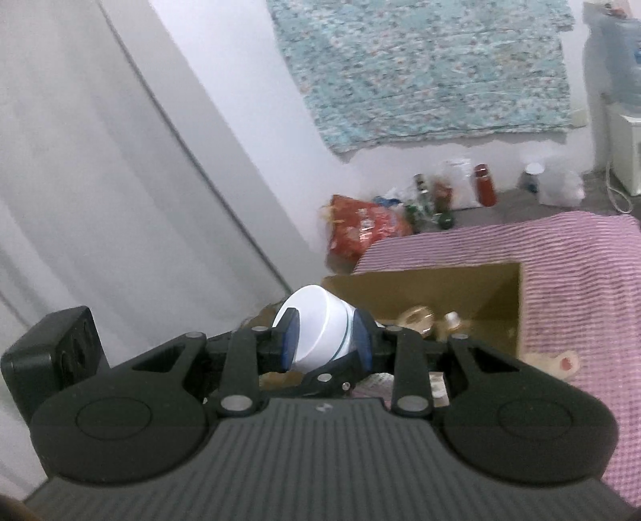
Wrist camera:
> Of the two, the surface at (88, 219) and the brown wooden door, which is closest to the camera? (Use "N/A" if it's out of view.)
N/A
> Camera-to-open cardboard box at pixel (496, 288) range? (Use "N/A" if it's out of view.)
36.0 cm
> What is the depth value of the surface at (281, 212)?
118.0 cm
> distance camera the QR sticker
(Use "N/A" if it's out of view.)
N/A
